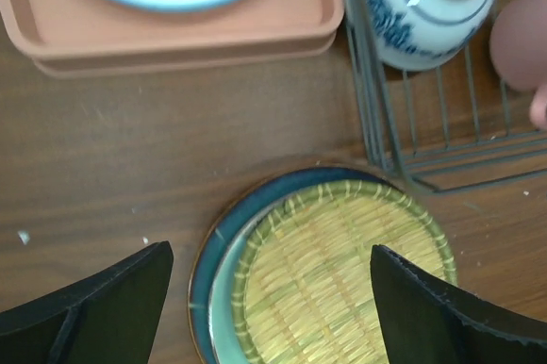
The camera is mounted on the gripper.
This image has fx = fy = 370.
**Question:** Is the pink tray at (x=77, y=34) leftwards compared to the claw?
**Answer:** yep

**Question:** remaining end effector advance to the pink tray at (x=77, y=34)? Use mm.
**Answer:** 169 mm forward.

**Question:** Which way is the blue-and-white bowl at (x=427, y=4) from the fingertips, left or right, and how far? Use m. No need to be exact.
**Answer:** From here, 0.10 m right.

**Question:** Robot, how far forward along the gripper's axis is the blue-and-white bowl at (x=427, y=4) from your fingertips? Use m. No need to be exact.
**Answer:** 0.17 m in the pointing direction.

